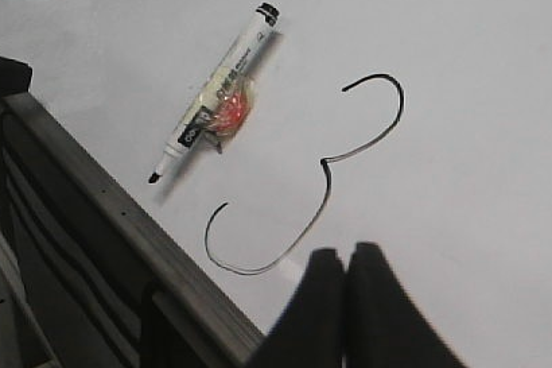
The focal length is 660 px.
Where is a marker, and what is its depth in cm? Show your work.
Location: (257, 35)
Edges: (152, 182), (274, 8)
Size in pixels = sqrt((274 - 152)^2 + (182 - 8)^2) = 213 px
Real size: about 13.7 cm
Depth = focal length * real size / size in pixels = 660 * 13.7 / 213 = 42.5 cm
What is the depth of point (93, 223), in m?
0.479
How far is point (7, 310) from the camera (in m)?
1.112
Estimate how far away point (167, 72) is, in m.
0.491
